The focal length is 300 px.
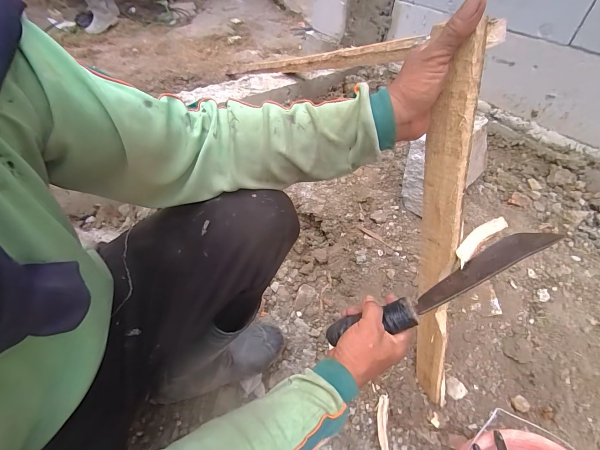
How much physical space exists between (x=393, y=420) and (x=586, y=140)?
87.1cm

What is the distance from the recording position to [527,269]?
26.36 inches

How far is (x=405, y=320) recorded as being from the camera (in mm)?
390

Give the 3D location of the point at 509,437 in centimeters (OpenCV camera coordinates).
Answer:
(31.6, 31.9, 45.4)

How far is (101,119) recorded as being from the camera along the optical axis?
26.3 centimetres

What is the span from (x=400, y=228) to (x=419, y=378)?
33.2 centimetres

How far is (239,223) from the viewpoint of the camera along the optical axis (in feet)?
1.149

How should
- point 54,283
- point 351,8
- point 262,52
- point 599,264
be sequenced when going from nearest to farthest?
point 54,283, point 599,264, point 351,8, point 262,52

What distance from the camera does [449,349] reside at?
0.649 metres

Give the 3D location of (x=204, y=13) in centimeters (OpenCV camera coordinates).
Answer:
(-74.2, -165.0, 236.7)

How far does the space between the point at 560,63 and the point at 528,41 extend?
103mm

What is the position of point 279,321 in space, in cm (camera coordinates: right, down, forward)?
(-4.7, 22.6, 71.7)

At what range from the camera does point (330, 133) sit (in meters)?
0.333

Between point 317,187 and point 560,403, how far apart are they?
70.0cm

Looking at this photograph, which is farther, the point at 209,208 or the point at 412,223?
the point at 412,223

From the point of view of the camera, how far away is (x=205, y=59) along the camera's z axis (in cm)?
203.3

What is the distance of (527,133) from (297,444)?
101.8 centimetres

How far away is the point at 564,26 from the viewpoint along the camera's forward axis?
741mm

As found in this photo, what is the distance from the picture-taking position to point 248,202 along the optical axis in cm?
35.2

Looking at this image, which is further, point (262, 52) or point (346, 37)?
point (262, 52)

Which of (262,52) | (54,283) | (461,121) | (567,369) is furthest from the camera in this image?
(262,52)

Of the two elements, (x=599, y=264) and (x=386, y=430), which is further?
(x=599, y=264)

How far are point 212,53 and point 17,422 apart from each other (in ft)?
7.682
